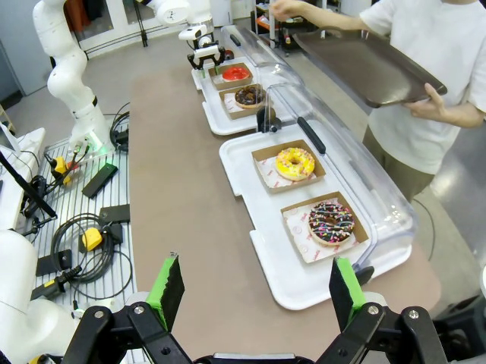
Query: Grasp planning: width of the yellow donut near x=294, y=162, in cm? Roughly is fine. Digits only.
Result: 9
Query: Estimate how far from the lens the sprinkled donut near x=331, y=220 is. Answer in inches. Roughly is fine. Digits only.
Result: 21
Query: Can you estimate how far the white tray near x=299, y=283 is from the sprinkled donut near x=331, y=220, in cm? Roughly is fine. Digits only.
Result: 14
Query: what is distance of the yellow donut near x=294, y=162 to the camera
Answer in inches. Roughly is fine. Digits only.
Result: 26
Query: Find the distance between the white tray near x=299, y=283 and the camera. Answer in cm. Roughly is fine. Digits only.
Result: 49
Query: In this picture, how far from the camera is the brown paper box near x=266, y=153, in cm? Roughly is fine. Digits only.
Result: 68
